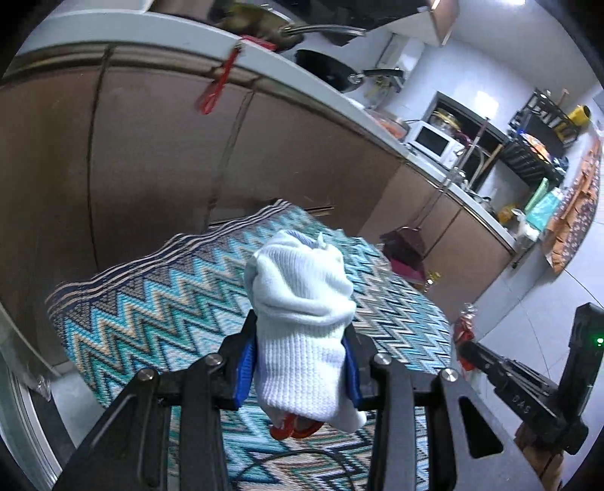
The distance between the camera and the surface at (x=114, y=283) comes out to 0.24 metres.
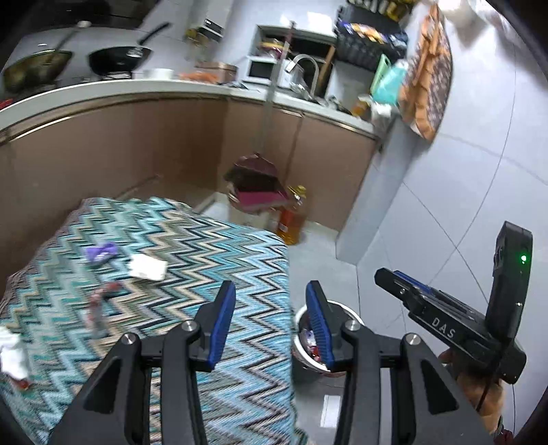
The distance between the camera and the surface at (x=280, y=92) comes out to 1.41 metres.
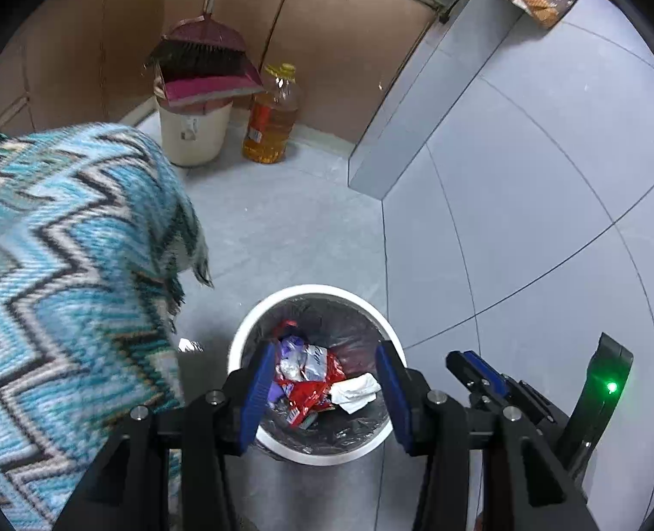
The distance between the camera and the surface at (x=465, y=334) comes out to 0.42 metres.
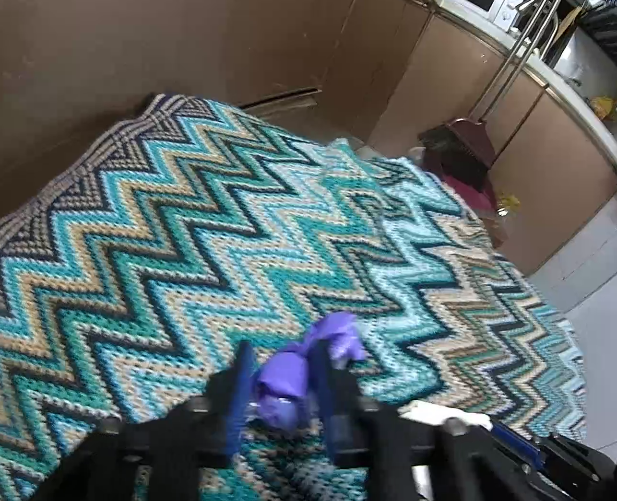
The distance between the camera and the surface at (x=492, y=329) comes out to 0.20 metres.
